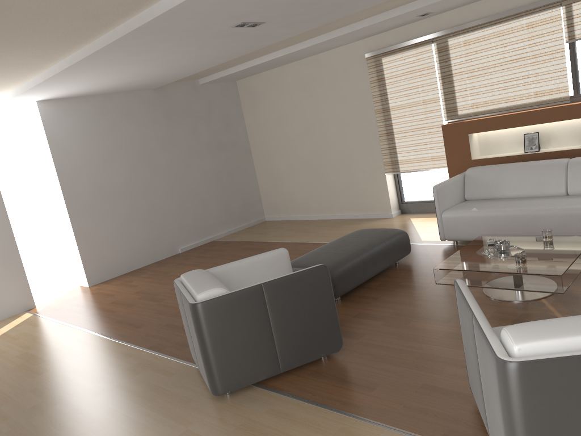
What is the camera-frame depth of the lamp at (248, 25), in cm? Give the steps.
Opposite edges: (232, 26), (264, 22)
Real span parallel to the image plane: about 28.6 cm
Apparent span = sqrt((264 - 232)^2 + (26 - 22)^2) = 32 px
Focal length: about 500 px
Distance = focal length * real span / apparent span = 500 * 28.6 / 32 = 446.9 cm
